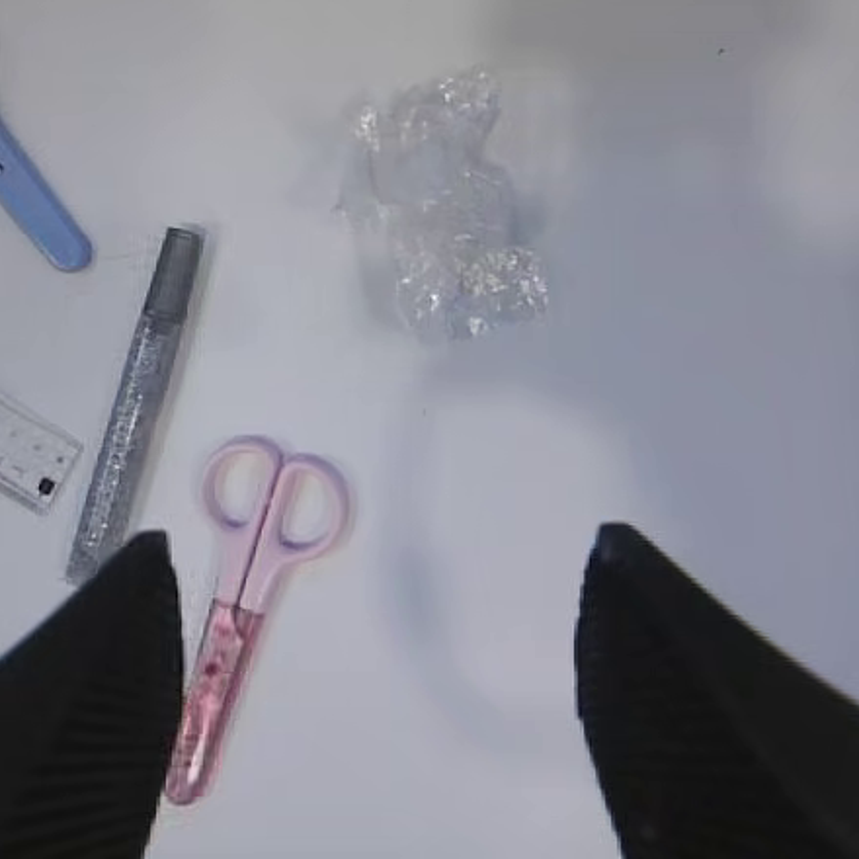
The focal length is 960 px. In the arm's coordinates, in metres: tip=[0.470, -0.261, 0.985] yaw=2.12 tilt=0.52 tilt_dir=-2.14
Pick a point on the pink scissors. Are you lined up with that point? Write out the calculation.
Pink scissors: at (258, 547)
Spot straight below the gripper: (511, 452)
Error right in the picture ≈ -0.085 m
Error up in the picture ≈ -0.032 m
Picture right, in the arm's axes = (cos(yaw), sin(yaw)) = (cos(2.12), sin(2.12)) = (-0.522, 0.853)
Picture up, in the arm's axes = (-sin(yaw), cos(yaw)) = (-0.853, -0.522)
Move = error right × picture right + error up × picture up = -0.085 × (-0.522, 0.853) + (-0.032) × (-0.853, -0.522) = (0.072, -0.056) m
New position = tip + move = (0.470, -0.261) + (0.072, -0.056) = (0.542, -0.317) m
Length of the move = √(0.072² + (-0.056)²) = 0.091 m
Lined up (within 0.02 m)? 0.091 ≥ 0.02, so no
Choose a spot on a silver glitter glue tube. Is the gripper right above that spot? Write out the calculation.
Silver glitter glue tube: at (155, 342)
Spot straight below the gripper: (511, 452)
Error right in the picture ≈ -0.123 m
Error up in the picture ≈ 0.038 m
Picture right, in the arm's axes = (cos(yaw), sin(yaw)) = (cos(2.12), sin(2.12)) = (-0.522, 0.853)
Picture up, in the arm's axes = (-sin(yaw), cos(yaw)) = (-0.853, -0.522)
Move = error right × picture right + error up × picture up = -0.123 × (-0.522, 0.853) + 0.038 × (-0.853, -0.522) = (0.032, -0.125) m
New position = tip + move = (0.470, -0.261) + (0.032, -0.125) = (0.502, -0.386) m
Length of the move = √(0.032² + (-0.125)²) = 0.129 m
Lined up (within 0.02 m)? 0.129 ≥ 0.02, so no
